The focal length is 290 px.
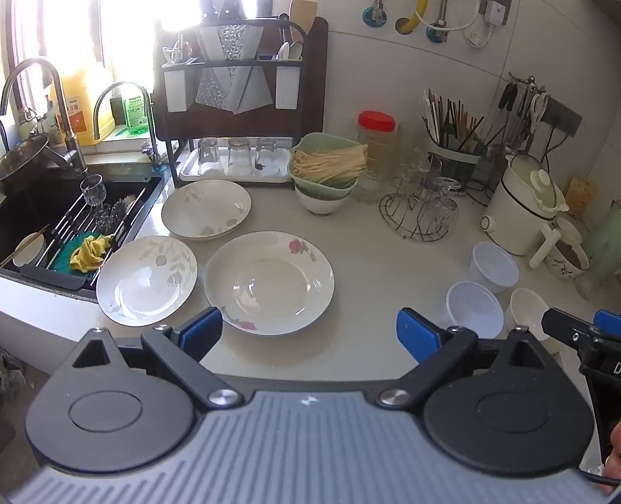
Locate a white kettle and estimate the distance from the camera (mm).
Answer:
(520,202), 488 mm

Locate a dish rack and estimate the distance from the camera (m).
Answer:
(237,116), 0.492 m

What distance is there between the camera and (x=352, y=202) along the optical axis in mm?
590

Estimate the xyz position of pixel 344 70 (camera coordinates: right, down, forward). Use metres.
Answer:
(0.069, -0.412, 0.530)

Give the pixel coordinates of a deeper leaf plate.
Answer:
(206, 209)

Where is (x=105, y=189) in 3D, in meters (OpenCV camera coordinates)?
(-0.505, -0.170, 0.557)

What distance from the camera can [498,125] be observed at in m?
0.604

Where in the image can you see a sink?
(51, 217)

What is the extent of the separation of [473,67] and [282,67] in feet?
1.538

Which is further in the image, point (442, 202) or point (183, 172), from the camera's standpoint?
point (183, 172)

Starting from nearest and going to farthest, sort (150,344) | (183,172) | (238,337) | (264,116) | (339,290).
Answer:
(150,344), (238,337), (339,290), (264,116), (183,172)

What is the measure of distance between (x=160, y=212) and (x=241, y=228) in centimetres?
17.2

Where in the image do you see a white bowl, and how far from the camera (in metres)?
(528, 310), 0.430 metres

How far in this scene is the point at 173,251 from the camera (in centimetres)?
40.8

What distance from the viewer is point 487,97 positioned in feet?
1.817

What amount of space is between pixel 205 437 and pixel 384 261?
0.457 meters

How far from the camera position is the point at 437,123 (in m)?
0.544

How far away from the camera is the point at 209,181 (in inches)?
20.86

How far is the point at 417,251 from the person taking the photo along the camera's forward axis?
51.2 cm

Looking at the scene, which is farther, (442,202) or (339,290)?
(442,202)

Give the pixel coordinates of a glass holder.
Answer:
[421,209]

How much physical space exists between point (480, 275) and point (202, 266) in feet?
1.533

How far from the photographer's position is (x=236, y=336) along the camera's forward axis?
0.355 m
